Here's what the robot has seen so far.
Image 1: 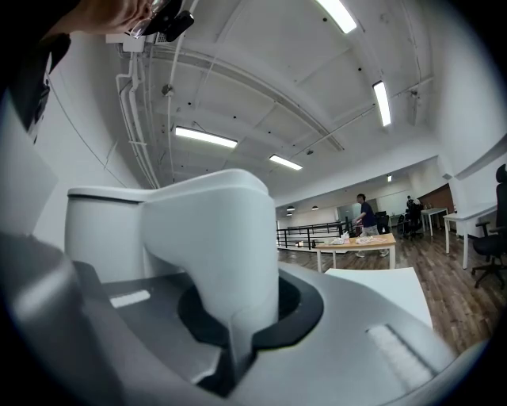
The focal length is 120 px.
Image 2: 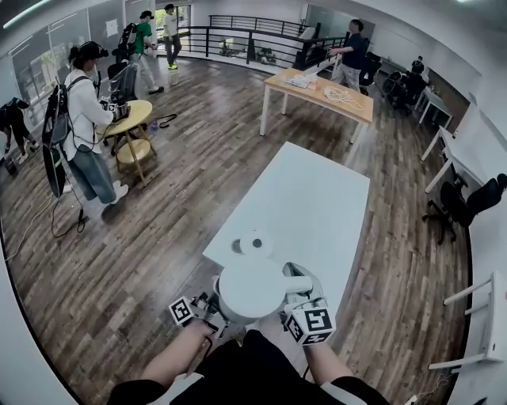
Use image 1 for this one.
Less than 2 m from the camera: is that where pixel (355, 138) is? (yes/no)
no
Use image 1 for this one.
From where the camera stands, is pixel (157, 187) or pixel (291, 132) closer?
pixel (291, 132)
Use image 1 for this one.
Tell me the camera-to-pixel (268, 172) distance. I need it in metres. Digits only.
5.20
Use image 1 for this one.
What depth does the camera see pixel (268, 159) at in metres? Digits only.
4.19
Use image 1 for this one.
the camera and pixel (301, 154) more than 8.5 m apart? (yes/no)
no
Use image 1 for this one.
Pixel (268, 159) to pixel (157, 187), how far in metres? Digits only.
4.18
